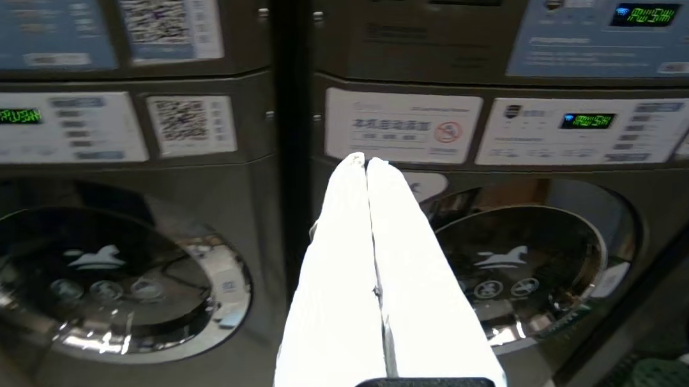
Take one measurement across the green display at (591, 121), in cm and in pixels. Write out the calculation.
Real size ≈ 6.9 cm
Opposite edges: (562, 121), (612, 121)
Apparent size = 612 − 562 = 50 px
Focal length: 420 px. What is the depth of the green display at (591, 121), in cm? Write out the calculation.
Depth = focal length × real size / apparent size = 420 × 6.9 / 50 = 58.0 cm
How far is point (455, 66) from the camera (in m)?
0.49
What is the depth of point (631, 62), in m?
0.49
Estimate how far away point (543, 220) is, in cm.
70.7
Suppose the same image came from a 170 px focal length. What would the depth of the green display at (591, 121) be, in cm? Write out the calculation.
Depth = focal length × real size / apparent size = 170 × 6.9 / 50 = 23.5 cm
